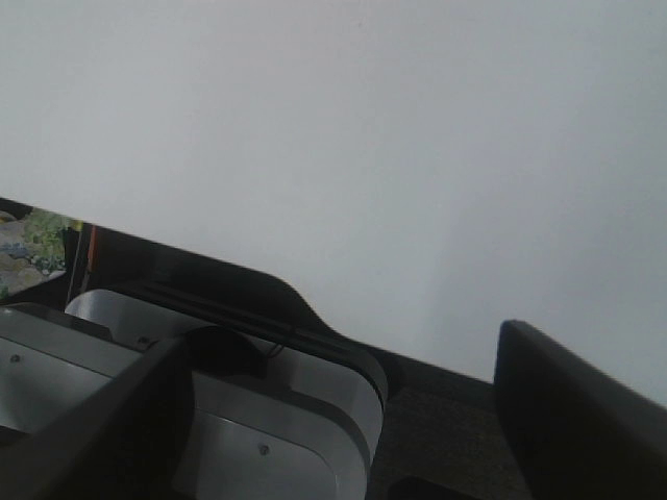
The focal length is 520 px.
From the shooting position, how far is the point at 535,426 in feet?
0.336

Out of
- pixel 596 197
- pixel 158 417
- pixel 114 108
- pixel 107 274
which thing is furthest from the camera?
pixel 107 274

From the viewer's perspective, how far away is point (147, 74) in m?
0.348

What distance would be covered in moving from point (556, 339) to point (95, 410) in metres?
0.267

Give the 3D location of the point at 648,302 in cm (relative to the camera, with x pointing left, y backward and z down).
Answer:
(-17.1, -28.6, 3.8)

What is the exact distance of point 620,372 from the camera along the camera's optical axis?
0.942ft

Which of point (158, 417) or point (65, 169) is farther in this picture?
point (65, 169)

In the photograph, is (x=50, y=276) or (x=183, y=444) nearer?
(x=183, y=444)

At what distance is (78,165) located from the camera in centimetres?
35.7

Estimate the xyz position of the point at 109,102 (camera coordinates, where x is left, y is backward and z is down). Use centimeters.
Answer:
(15.0, -35.3, -8.7)

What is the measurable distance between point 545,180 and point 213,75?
0.215m

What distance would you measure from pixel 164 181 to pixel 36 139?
0.100 meters

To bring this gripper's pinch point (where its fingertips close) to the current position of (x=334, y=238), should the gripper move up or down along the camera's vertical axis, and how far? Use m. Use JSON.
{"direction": "up", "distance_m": 0.035}

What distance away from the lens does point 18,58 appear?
368 mm

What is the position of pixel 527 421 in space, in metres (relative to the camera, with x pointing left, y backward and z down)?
(-0.039, -0.105, 0.038)

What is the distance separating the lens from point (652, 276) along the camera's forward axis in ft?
0.940

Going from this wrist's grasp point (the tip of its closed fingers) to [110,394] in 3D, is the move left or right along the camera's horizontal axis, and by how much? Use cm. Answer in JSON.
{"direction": "left", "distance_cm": 4.3}

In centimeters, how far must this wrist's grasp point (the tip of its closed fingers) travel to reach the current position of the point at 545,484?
4.0

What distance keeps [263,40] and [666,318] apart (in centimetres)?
28.5

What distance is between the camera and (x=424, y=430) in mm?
1231

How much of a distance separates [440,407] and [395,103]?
1.048 meters

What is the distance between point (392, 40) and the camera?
318mm

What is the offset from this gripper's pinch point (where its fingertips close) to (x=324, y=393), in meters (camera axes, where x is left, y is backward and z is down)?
(0.018, -0.638, 0.194)

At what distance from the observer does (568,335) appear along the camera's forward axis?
0.293 m

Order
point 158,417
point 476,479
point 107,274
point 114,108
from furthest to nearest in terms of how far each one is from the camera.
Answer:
point 476,479 > point 107,274 > point 114,108 > point 158,417

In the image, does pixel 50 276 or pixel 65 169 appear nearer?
pixel 65 169

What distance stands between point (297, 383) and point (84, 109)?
52.0cm
